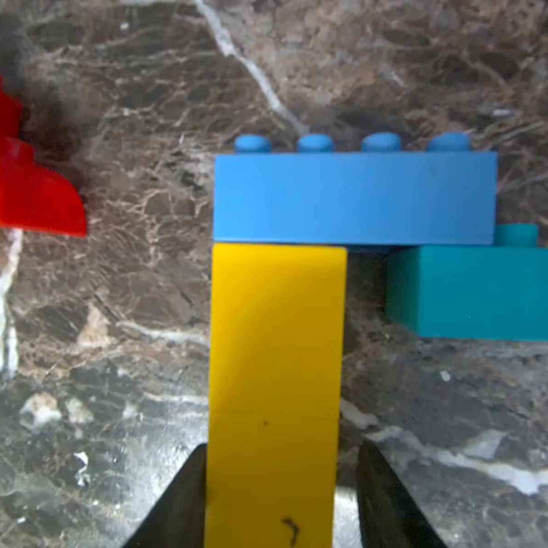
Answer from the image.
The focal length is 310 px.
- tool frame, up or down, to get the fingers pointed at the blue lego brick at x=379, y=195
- up
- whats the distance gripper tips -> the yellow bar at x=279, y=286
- approximately 5.4 cm
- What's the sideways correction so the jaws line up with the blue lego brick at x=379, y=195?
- 2.2 cm to the right
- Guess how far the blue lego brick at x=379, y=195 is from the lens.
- approximately 7.1 cm
